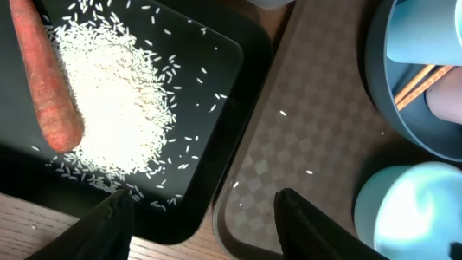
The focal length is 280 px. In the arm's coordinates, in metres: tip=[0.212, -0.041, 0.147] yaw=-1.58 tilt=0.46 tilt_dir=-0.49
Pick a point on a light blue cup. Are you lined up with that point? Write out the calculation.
Light blue cup: at (433, 21)
Going straight down, the gripper lands at: (160, 134)
Gap right in the picture ~ 0.202 m
Gap up in the picture ~ 0.093 m
Picture right, in the arm's axes = (cos(yaw), sin(yaw)) = (cos(-1.58), sin(-1.58)) = (-0.009, -1.000)
Picture up, in the arm's axes = (-sin(yaw), cos(yaw)) = (1.000, -0.009)
Move = gap right * picture right + gap up * picture up = 0.202 * (-0.009, -1.000) + 0.093 * (1.000, -0.009) = (0.091, -0.203) m
Target = tip + move = (0.212, -0.041) + (0.091, -0.203) = (0.303, -0.244) m
Distance to move = sqrt(0.091**2 + (-0.203)**2) = 0.222 m
Lined up (within 0.02 m)? 0.222 >= 0.02, so no
